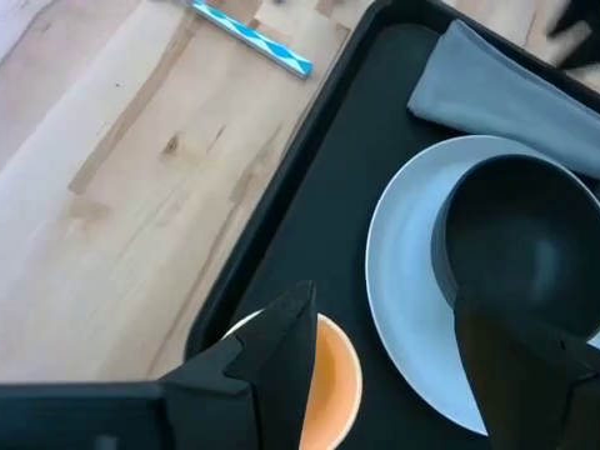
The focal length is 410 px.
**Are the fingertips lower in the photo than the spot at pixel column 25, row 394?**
Nope.

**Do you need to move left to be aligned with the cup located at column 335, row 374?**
Yep.

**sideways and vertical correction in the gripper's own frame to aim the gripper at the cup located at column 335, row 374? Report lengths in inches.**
Left by 0.8 inches, down by 5.1 inches.

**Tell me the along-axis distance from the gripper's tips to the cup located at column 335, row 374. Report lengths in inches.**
4.9 inches.

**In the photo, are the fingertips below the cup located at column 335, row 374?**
Nope.

